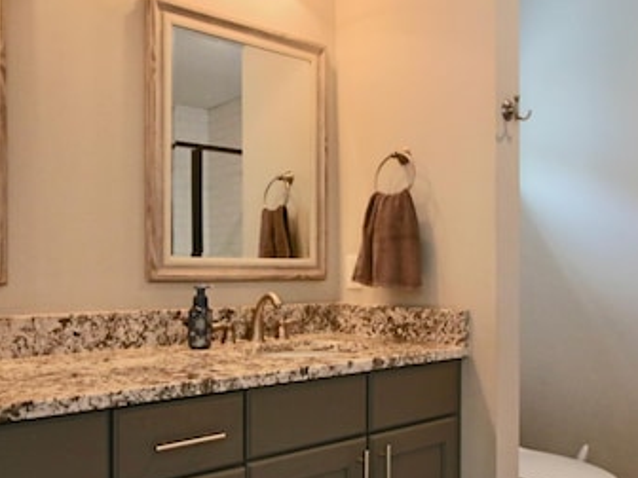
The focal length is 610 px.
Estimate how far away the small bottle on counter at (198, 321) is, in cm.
182.0
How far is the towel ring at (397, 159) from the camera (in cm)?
204.7
